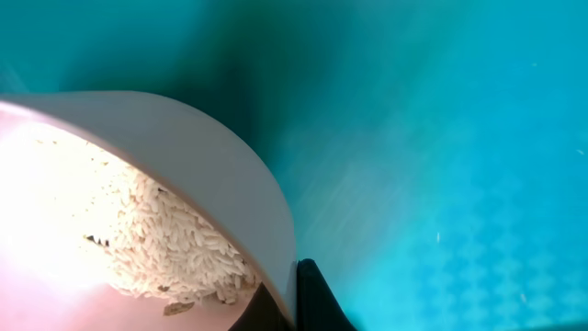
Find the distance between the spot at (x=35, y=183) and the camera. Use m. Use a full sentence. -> The range from the camera to the spot at (x=35, y=183) is 0.108 meters.
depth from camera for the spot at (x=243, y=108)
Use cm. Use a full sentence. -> The spot at (x=243, y=108) sits 12.6 centimeters from the camera.
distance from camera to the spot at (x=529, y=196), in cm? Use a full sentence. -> The range from the camera to the spot at (x=529, y=196) is 14.0 centimeters.
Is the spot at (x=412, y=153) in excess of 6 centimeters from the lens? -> yep
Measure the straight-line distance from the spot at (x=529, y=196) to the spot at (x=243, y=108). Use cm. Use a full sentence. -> The 3D distance between the spot at (x=529, y=196) and the spot at (x=243, y=108) comes to 13.9 centimeters.
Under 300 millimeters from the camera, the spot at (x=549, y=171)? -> yep
